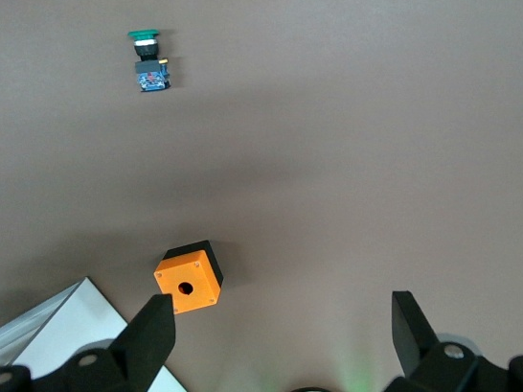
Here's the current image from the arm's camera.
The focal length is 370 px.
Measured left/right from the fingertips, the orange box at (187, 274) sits 16.3 cm to the left.
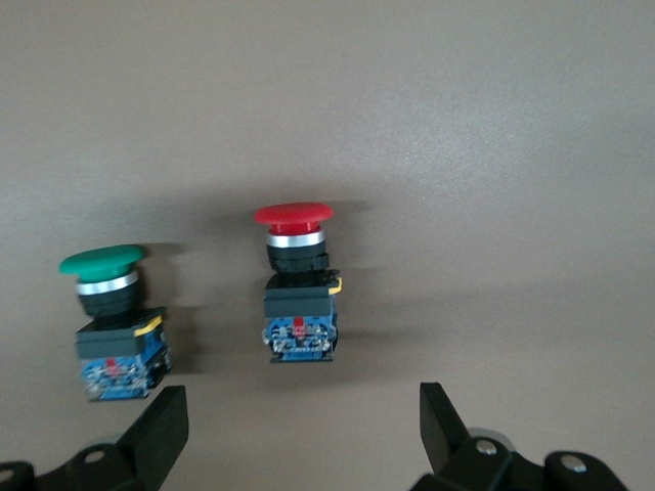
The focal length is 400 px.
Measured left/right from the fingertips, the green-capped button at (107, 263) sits 10.1 cm to the left.
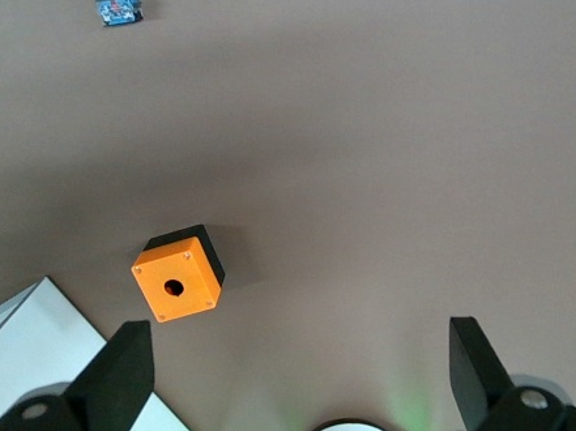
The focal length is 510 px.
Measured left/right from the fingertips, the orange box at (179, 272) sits 15.8 cm to the left.
